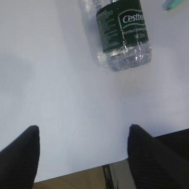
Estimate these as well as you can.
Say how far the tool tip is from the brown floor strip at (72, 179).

23.8 centimetres

